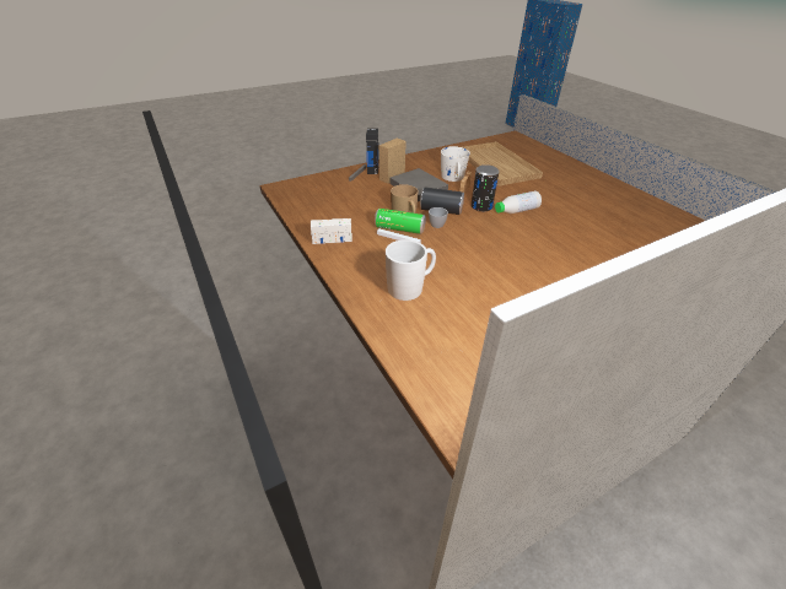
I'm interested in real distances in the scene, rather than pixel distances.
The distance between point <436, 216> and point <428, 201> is 8 cm.
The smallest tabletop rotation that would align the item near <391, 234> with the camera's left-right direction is 25 degrees.
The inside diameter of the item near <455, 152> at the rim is 9 cm.
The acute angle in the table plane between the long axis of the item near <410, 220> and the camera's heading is 75 degrees.
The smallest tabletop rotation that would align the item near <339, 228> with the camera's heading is 82 degrees.
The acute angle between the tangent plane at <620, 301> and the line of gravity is 0 degrees.
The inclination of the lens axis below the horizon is 41 degrees.
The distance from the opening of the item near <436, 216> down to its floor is 3 cm.
